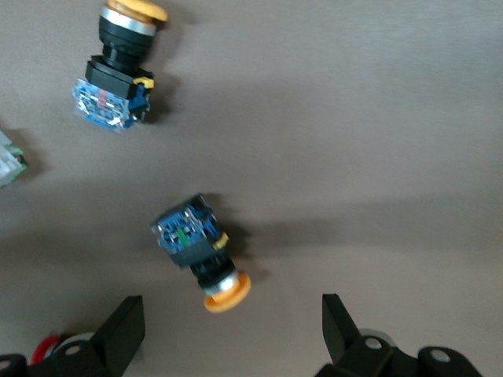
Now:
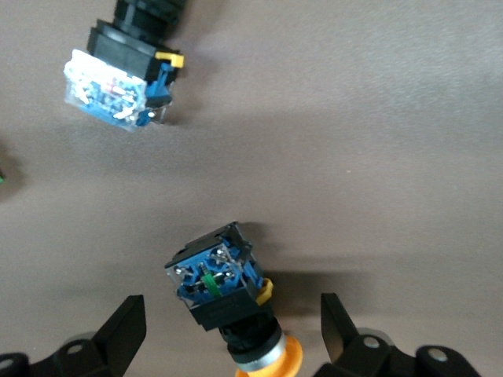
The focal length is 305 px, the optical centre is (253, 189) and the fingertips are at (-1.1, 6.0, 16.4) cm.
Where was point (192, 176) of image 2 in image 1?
[167, 161]
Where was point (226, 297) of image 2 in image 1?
[193, 245]
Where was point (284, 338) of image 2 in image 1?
[237, 273]
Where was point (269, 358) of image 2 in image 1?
[226, 287]
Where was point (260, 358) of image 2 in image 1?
[219, 286]
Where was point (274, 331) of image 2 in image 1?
[228, 267]
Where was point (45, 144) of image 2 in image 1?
[57, 139]
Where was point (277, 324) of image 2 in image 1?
[232, 263]
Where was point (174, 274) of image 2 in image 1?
[156, 231]
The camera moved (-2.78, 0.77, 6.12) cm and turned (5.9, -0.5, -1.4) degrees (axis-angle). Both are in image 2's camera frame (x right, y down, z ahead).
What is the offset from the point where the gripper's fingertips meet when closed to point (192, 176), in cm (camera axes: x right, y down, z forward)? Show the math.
Match in image 1: (167, 161)
Lens distortion: small
Without the rotation = (167, 161) rotated by (-5.9, 0.5, 1.4) degrees = (171, 190)
Parallax in x = 171 − 192 = -21 px
Pixels from centre = 171 − 253 = -82 px
Depth = (focal length × move right − pixels from centre × move ahead) ÷ parallax = (305 × (-2.78) − (-82) × 6.12) ÷ (-21) = (-847.9 − (-501.84)) ÷ (-21) = -346.06 ÷ (-21) = 16.5 cm
Right of the camera = (x − centre x) × depth ÷ focal length = (192 − 253) × 16.5 ÷ 305 = -3.3 cm
Down from the camera = (y − centre y) × depth ÷ focal length = (176 − 189) × 16.5 ÷ 305 = -0.7 cm
From the fingertips = (right, down, depth) − fingertips = (-3.3, -0.7, 16.5) − (-1.1, 6.0, 16.4) = (-2.2, -6.7, 0.1) cm
Would closing now pinch that exact spot? no
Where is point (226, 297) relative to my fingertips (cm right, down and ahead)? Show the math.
Match in image 1: (193, 245)
Lens distortion: small
Without the rotation = (193, 245) rotated by (-5.9, 0.5, 1.4) degrees = (193, 277)
Parallax in x = 193 − 226 = -33 px
Pixels from centre = 193 − 253 = -60 px
Depth = (focal length × move right − pixels from centre × move ahead) ÷ parallax = (305 × (-2.78) − (-60) × 6.12) ÷ (-33) = (-847.9 − (-367.2)) ÷ (-33) = -480.7 ÷ (-33) = 14.6 cm
Right of the camera = (x − centre x) × depth ÷ focal length = (226 − 253) × 14.6 ÷ 305 = -1.3 cm
Down from the camera = (y − centre y) × depth ÷ focal length = (297 − 189) × 14.6 ÷ 305 = 5.2 cm
From the fingertips = (right, down, depth) − fingertips = (-1.3, 5.2, 14.6) − (-1.1, 6.0, 16.4) = (-0.2, -0.8, -1.8) cm
Would closing now pinch that exact spot? yes
